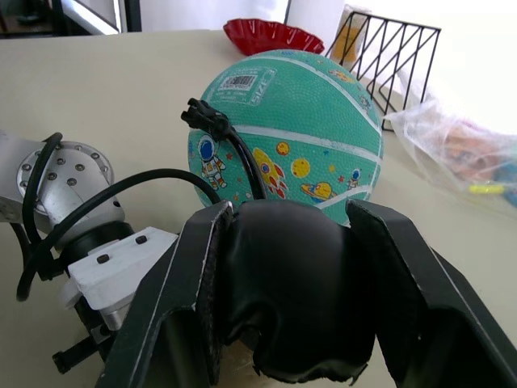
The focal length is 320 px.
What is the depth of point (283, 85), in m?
0.22
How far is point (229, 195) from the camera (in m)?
0.23
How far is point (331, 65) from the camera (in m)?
0.24
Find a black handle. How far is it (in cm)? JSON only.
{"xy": [290, 291], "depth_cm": 6.7}
